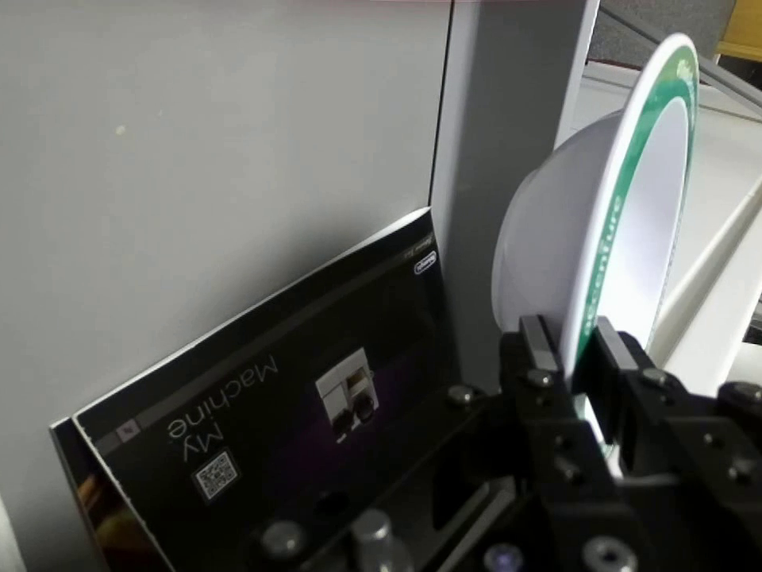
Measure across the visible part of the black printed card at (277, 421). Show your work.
True size ≈ 20.3 cm
Edge pixels: (130, 508), (447, 321)
Size in the image = √((447 - 130)² + (508 - 321)²) = 368 px
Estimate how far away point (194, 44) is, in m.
0.186
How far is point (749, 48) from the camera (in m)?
3.940
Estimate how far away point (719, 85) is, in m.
1.290
